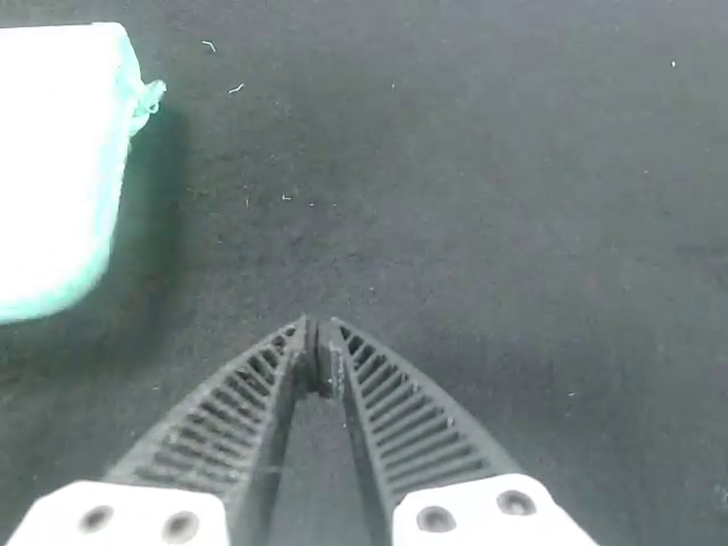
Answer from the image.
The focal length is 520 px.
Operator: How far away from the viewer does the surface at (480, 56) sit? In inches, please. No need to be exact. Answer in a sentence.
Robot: Along the camera's viewing axis, the surface at (480, 56) is 11 in out.
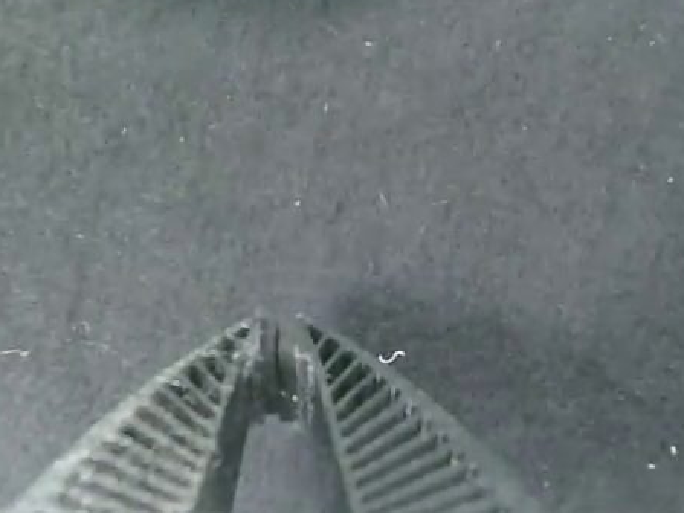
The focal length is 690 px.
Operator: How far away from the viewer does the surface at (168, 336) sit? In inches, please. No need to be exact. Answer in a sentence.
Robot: Along the camera's viewing axis, the surface at (168, 336) is 6 in out.
